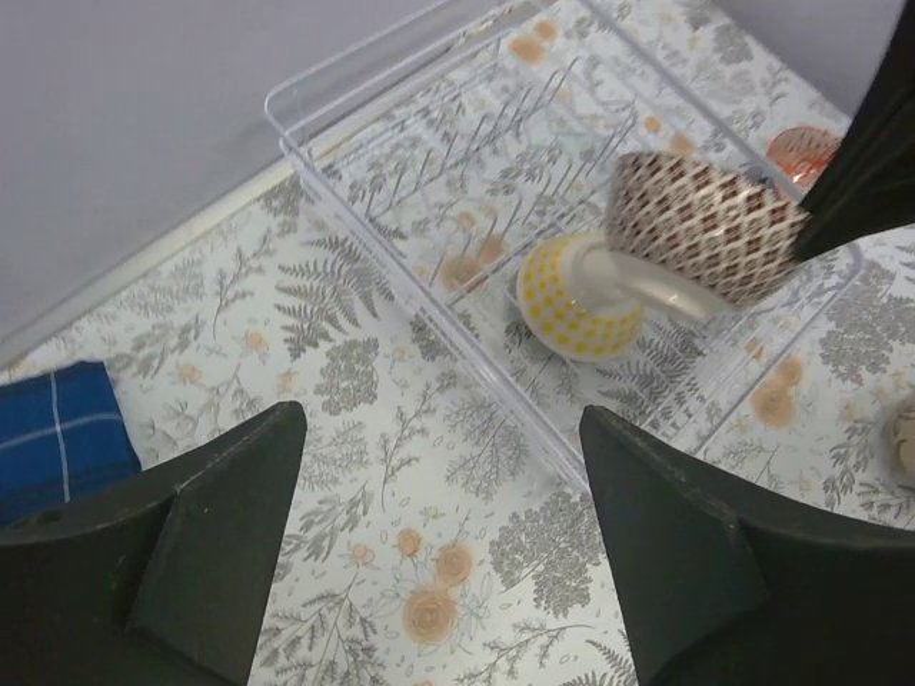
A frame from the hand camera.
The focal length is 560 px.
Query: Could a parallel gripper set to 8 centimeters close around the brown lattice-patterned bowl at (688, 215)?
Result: Yes.
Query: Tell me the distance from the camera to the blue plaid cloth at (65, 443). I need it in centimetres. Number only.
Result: 39.9
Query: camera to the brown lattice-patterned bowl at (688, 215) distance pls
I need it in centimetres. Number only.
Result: 26.3
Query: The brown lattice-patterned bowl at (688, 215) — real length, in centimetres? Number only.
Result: 9.8
